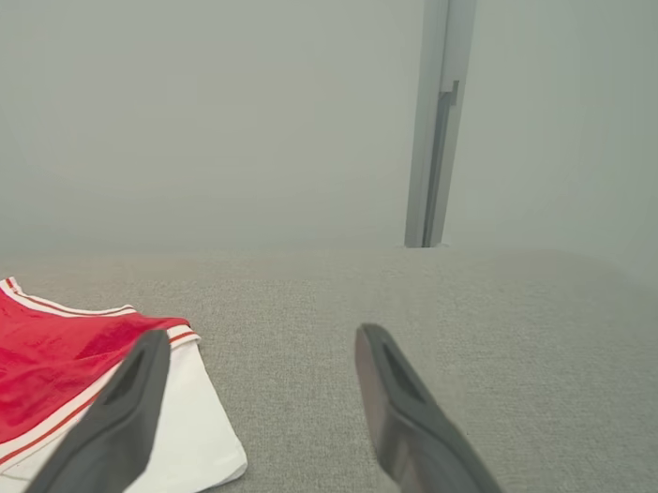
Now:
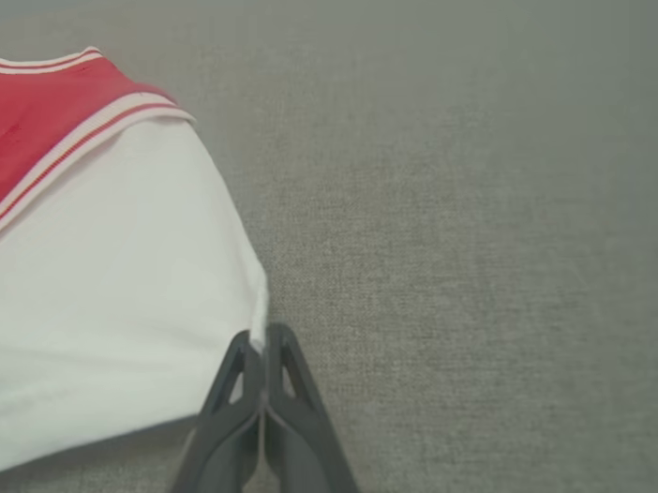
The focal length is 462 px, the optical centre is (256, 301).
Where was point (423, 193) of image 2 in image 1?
[370, 451]
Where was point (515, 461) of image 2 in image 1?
out of view
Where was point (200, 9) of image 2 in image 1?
[227, 287]
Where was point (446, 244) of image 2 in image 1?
[383, 487]
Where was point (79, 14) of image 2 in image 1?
[139, 274]
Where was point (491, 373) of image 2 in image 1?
out of view
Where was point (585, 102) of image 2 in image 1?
[464, 397]
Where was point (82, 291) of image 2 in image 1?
out of view
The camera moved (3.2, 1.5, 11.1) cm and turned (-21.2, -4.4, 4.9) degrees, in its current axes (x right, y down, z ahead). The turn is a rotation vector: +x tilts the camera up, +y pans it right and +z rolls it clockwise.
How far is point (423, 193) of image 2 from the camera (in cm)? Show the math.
Match in image 1: (370, 451)
Lens distortion: small
Without the rotation = (370, 451) rotated by (21.2, 4.4, -4.9) degrees = (408, 265)
Parallax in y = 265 - 193 = 72 px
Pixels from centre = 265 - 301 = -36 px
Depth = (focal length * move down - pixels from centre * move ahead) / parallax = (462 * 1.5 - (-36) * 11.1) / 72 = (693 - (-399.6)) / 72 = 1092.6 / 72 = 15.2 cm
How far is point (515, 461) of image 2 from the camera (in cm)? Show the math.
Match in image 1: out of view, so can't triangulate
Estimated depth: about 10.2 cm
